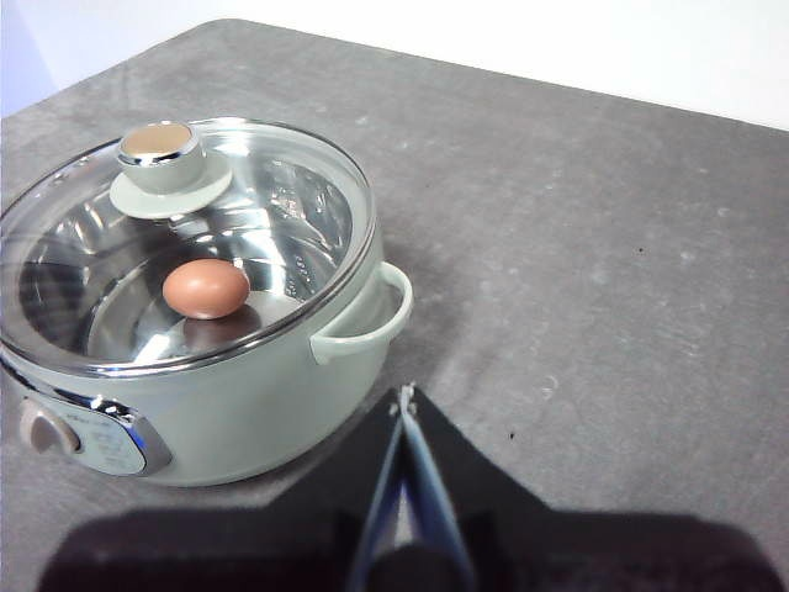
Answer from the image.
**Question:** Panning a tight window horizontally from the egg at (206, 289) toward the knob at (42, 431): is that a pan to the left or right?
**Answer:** left

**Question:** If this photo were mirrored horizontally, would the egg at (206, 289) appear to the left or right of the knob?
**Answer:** left

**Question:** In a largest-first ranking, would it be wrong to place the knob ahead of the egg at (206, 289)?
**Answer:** yes

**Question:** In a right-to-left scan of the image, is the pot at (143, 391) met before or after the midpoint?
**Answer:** after

